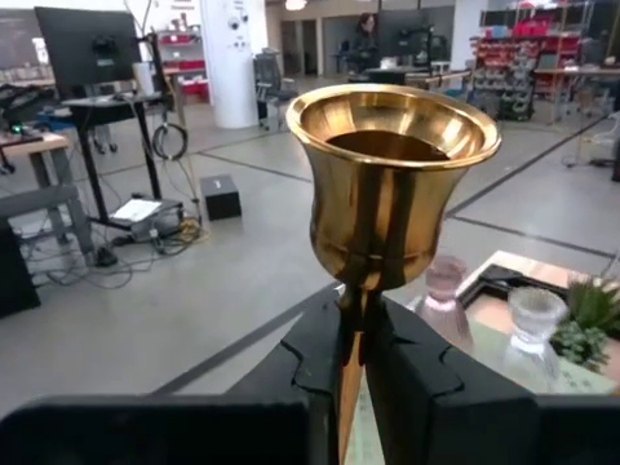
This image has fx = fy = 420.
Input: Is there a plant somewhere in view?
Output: Yes, on the right.
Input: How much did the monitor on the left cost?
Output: Can't tell from the photo.
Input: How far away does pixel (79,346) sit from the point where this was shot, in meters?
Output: 2.1
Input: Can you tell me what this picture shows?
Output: A gripper holds a shiny gold-coloured candle holder in a large workspace, with glass pieces and a green plant on a table nearby and desks and monitors in the background.
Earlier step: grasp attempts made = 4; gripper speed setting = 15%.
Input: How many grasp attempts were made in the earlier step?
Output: There were 4 grasp attempts made.
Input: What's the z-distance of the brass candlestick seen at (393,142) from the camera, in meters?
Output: 0.1
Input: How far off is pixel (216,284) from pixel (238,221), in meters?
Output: 1.0
